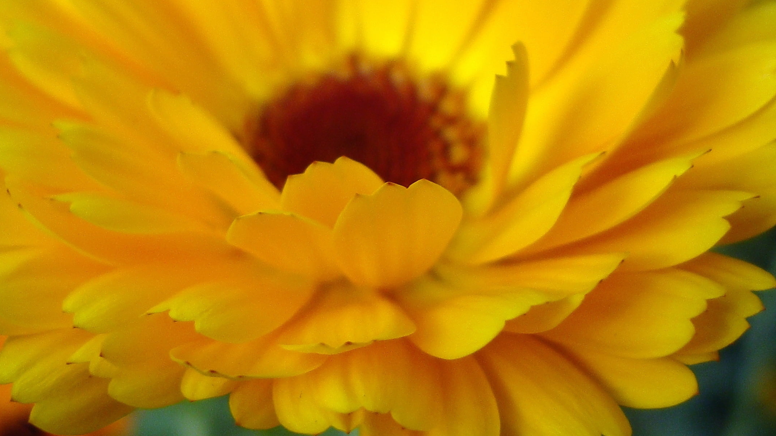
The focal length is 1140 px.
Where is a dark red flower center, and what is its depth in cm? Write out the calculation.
Pixel: (370, 128)
Endpoints: (252, 121), (481, 132)
Size in pixels = √((481 - 252)² + (132 - 121)²) = 229 px
Physical size ≈ 2.0 cm
Depth = focal length × physical size / size in pixels = 1140 × 2.0 / 229 = 10.0 cm
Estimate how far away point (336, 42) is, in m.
0.10
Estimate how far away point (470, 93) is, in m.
0.10
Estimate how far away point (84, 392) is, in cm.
6.6
